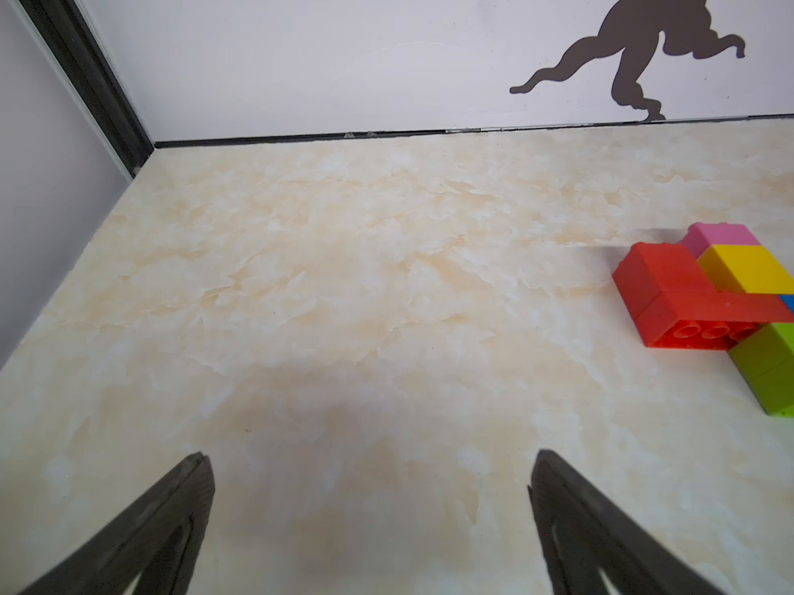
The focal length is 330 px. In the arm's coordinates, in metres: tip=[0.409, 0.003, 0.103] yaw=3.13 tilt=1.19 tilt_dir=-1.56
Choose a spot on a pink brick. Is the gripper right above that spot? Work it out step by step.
Pink brick: at (724, 234)
Going straight down, the gripper lands at: (376, 526)
Gap right in the picture ≈ 0.241 m
Gap up in the picture ≈ 0.150 m
Picture right, in the arm's axes = (cos(yaw), sin(yaw)) = (cos(3.13), sin(3.13)) = (-1.000, 0.012)
Picture up, in the arm's axes = (-sin(yaw), cos(yaw)) = (-0.012, -1.000)
Move = gap right · picture right + gap up · picture up = 0.241 · (-1.000, 0.012) + 0.150 · (-0.012, -1.000) = (-0.243, -0.147) m
Target = tip + move = (0.409, 0.003) + (-0.243, -0.147) = (0.166, -0.144) m
Distance to move = √((-0.243)² + (-0.147)²) = 0.284 m
Lined up (within 0.02 m)? 0.284 ≥ 0.02, so no
